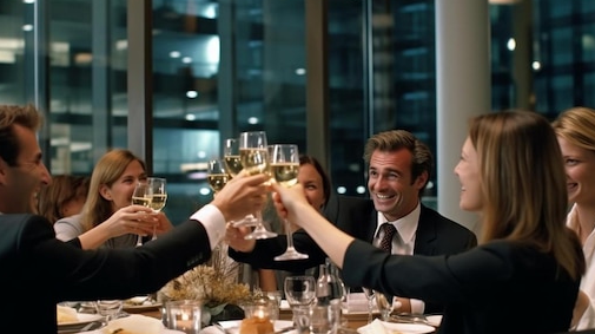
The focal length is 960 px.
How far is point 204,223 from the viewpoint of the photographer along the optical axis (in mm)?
2652

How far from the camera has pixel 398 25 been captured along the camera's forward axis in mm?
6929

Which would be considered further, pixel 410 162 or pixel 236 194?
pixel 410 162

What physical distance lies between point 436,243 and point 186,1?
320cm

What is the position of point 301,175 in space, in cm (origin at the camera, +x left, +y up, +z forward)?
(-2, -4, 501)

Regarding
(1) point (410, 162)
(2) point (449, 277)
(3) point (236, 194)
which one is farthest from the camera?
(1) point (410, 162)

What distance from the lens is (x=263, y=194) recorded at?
2709mm

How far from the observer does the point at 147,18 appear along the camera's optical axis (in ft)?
17.8

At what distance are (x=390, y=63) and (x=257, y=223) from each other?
4.36m

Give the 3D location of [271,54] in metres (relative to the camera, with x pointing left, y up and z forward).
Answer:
(0.18, 0.78, 6.73)

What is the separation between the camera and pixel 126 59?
615 cm

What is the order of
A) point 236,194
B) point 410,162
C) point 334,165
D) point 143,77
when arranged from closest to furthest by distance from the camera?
point 236,194 < point 410,162 < point 143,77 < point 334,165

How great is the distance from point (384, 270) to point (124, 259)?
0.68 m

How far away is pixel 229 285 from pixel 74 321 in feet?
1.72

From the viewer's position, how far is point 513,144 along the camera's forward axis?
2.28 m

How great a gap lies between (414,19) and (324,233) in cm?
462

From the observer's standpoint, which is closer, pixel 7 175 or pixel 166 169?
pixel 7 175

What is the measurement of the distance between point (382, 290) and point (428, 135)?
14.4 feet

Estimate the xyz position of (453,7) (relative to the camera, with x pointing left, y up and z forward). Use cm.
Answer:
(-92, 95, 575)

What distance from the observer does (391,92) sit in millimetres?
6940

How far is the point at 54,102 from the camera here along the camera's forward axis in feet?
19.9

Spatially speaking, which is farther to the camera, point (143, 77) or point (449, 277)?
point (143, 77)

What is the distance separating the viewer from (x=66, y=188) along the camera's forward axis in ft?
16.6
